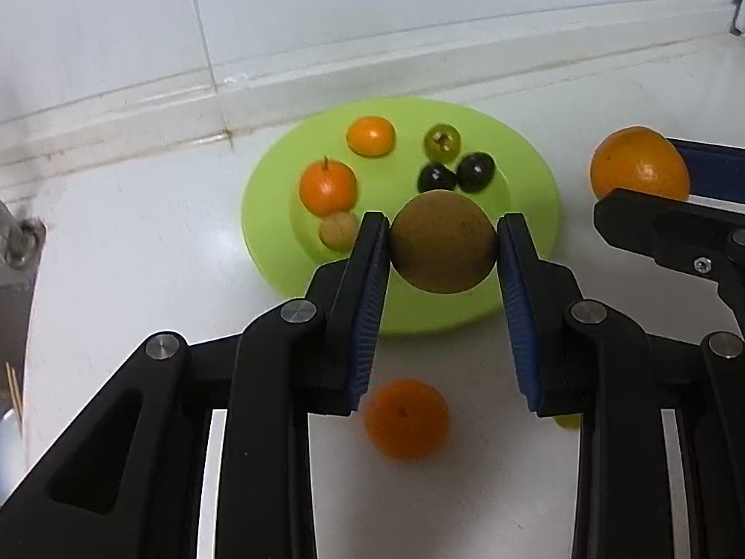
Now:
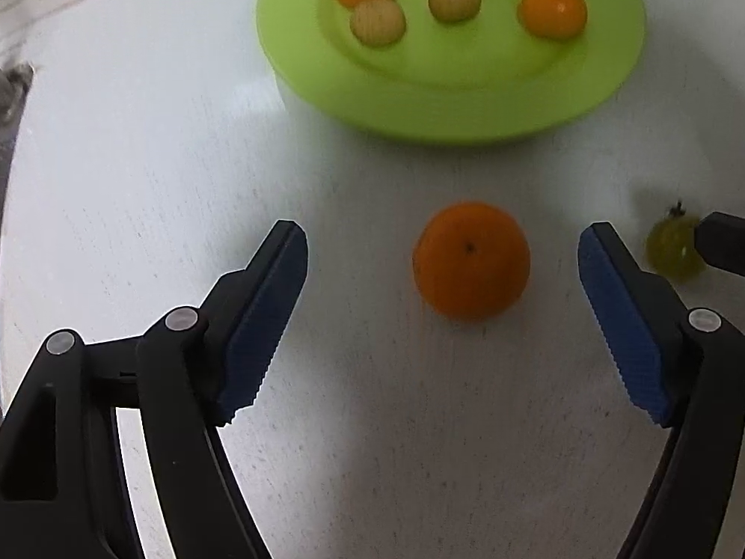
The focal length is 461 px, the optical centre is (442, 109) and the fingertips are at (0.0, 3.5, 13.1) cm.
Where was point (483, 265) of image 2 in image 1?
[412, 424]
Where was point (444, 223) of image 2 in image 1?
[386, 395]
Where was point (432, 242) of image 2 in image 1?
[377, 407]
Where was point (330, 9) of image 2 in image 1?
[302, 215]
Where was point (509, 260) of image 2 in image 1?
[432, 421]
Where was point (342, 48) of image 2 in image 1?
[312, 251]
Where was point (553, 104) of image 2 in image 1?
[483, 298]
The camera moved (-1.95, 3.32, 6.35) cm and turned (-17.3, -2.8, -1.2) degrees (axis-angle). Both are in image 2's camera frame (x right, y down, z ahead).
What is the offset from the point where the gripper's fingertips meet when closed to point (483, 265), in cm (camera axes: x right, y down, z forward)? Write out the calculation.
Same point in image 1: (412, 424)
Lens distortion: too large to triangulate
Depth by eye: about 13.9 cm
Right of the camera: about 1.3 cm
Down from the camera: about 4.9 cm
From the fingertips = (right, down, depth) - fingertips = (1.3, 4.9, 13.9) - (0.0, 3.5, 13.1) = (1.3, 1.4, 0.8) cm
Between the fingers? maybe
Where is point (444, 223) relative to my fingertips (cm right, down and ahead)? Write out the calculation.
Same point in image 1: (386, 395)
Lens distortion: too large to triangulate
Depth by eye: about 14.9 cm
Right of the camera = (x - centre x) * depth / focal length = (444 - 442) * 14.9 / 461 = 0.1 cm
Down from the camera = (y - centre y) * depth / focal length = (223 - 109) * 14.9 / 461 = 3.7 cm
From the fingertips = (right, down, depth) - fingertips = (0.1, 3.7, 14.9) - (0.0, 3.5, 13.1) = (0.1, 0.2, 1.8) cm
Between the fingers? no
